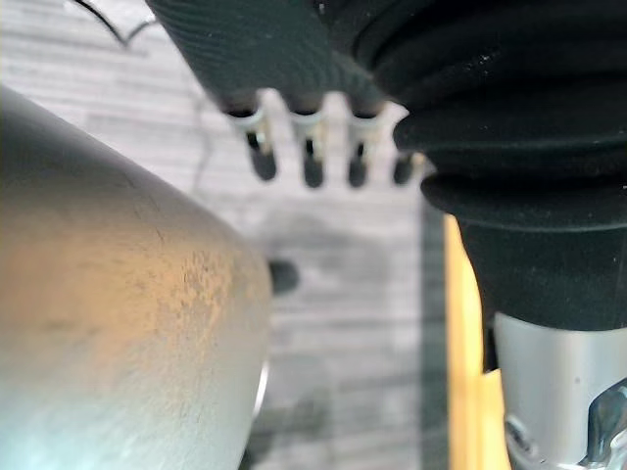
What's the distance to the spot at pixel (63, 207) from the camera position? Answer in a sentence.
From the lens, the spot at pixel (63, 207) is about 7.4 cm away.
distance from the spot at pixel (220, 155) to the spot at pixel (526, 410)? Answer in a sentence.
The Euclidean distance from the spot at pixel (220, 155) to the spot at pixel (526, 410) measures 56.4 cm.
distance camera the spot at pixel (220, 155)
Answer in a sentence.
The spot at pixel (220, 155) is at a depth of 54.6 cm.
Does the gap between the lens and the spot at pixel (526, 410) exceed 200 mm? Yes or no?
No
